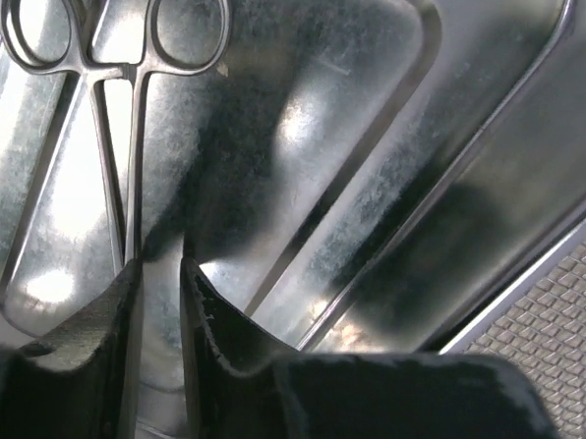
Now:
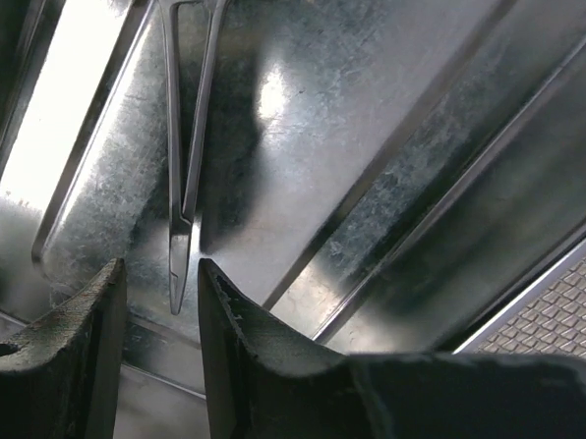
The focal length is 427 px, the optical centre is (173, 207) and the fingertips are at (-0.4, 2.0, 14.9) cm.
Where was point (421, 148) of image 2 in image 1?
[375, 175]
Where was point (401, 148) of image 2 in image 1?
[355, 177]
